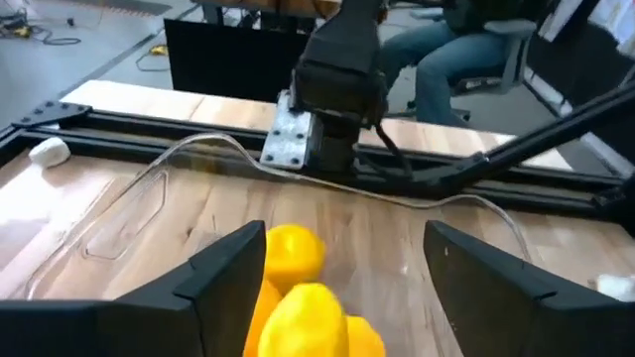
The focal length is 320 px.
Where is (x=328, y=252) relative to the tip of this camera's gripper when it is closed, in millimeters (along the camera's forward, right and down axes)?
(202, -1, 50)

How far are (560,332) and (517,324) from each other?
0.034ft

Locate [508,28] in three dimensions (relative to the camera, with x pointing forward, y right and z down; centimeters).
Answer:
(120.7, 71.7, -58.1)

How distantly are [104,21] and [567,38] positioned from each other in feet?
13.860

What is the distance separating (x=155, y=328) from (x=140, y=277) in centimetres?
26.7

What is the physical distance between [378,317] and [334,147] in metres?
0.177

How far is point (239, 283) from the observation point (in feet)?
0.261

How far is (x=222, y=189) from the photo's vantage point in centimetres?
36.3

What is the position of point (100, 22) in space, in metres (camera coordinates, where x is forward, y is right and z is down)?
(3.083, -2.122, -1.543)

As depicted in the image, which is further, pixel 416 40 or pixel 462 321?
pixel 416 40

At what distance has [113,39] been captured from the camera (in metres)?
2.823

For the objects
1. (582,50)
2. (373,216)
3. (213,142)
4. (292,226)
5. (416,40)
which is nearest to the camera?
(292,226)

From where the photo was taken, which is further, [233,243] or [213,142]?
[213,142]

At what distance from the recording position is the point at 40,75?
224.0cm

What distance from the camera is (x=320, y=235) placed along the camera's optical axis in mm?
326

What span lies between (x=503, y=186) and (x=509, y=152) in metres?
0.076

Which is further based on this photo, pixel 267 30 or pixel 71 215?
pixel 267 30

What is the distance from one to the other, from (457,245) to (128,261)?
0.291 metres

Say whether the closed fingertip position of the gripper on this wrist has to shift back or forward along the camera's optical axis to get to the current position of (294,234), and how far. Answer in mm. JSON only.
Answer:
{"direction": "forward", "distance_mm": 149}

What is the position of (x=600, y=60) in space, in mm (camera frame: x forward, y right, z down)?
(2310, 2042, -874)

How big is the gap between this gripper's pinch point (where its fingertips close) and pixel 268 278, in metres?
0.145

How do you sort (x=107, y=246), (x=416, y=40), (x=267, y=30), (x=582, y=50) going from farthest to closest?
(x=582, y=50), (x=416, y=40), (x=267, y=30), (x=107, y=246)

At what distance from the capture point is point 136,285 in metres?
0.267

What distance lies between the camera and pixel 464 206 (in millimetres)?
380

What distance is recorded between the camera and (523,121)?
2.527 meters

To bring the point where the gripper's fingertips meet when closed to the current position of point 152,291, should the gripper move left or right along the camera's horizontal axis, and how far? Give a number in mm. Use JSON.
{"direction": "left", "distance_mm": 42}

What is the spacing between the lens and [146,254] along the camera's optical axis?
29.0 cm
